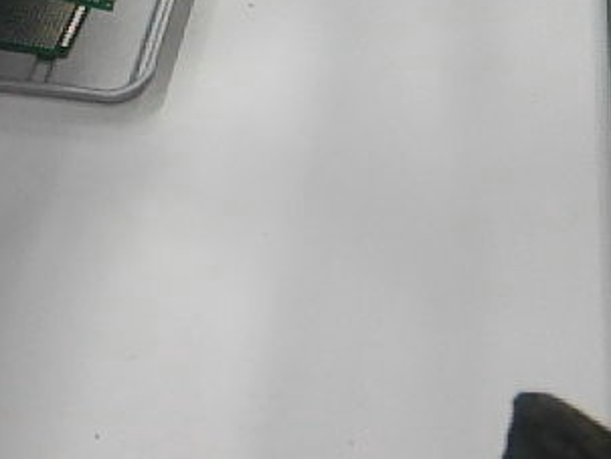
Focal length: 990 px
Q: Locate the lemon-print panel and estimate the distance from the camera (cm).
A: This image doesn't seem to have a lemon-print panel in it.
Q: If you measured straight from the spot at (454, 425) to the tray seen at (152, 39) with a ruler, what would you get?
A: ~20.7 cm
